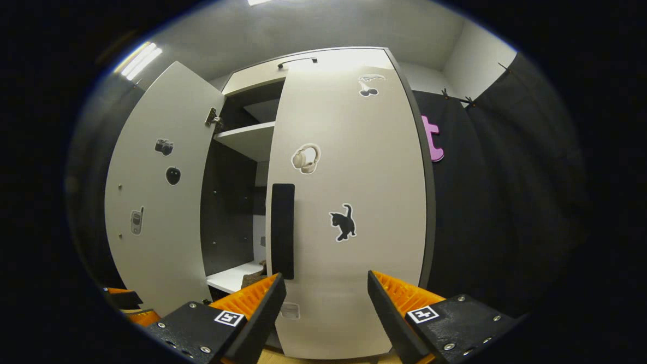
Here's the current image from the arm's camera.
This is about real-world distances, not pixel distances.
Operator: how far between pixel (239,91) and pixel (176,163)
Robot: 31.8 cm
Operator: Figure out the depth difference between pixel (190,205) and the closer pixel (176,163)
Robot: 4.5 cm
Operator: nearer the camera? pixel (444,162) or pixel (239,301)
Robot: Pixel (239,301)
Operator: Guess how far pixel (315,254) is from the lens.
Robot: 23.9 cm
